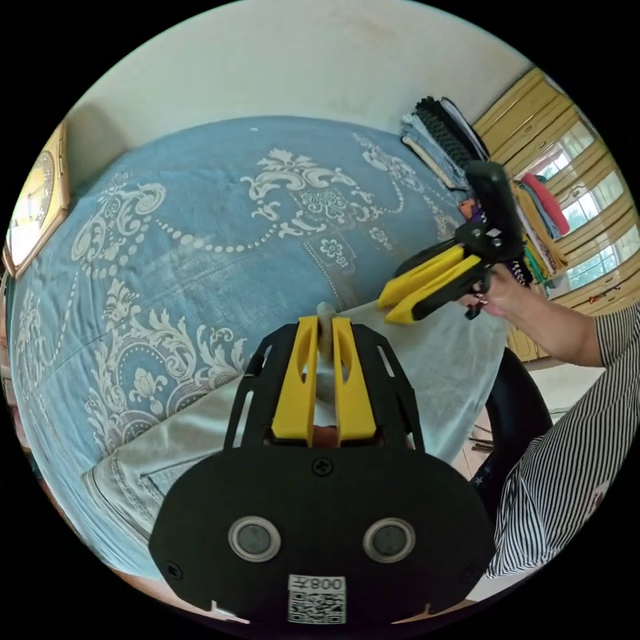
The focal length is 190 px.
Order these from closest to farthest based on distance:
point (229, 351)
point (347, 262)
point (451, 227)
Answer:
point (229, 351), point (347, 262), point (451, 227)

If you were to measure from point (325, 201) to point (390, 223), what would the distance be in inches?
8.89

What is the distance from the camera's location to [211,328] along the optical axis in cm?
32.0

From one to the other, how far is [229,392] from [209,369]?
0.064 m

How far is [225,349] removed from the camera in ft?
1.049

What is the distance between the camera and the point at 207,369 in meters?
0.300

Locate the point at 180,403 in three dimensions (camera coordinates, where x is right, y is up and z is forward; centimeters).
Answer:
(-26.5, -14.2, 26.8)

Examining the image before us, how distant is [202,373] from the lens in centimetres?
29.6

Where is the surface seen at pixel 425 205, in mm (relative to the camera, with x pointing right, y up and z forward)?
(465, 553, 670)

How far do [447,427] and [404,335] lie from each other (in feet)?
0.894

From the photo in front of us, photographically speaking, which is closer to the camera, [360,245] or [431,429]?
[431,429]

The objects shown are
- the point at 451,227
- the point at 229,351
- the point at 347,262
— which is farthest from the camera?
the point at 451,227

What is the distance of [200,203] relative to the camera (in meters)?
0.363

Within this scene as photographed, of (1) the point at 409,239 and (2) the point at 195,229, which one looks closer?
(2) the point at 195,229

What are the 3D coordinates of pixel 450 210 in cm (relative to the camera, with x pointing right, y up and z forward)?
(69.9, 63.6, 76.4)

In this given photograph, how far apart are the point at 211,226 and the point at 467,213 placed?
4.117 feet

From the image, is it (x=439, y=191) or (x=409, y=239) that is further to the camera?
(x=439, y=191)

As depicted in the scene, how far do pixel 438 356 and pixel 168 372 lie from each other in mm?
589

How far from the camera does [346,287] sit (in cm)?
42.4

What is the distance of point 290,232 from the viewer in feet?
1.376

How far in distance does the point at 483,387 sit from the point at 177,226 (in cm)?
98.0

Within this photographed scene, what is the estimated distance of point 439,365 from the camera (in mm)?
399

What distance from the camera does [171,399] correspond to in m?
0.264
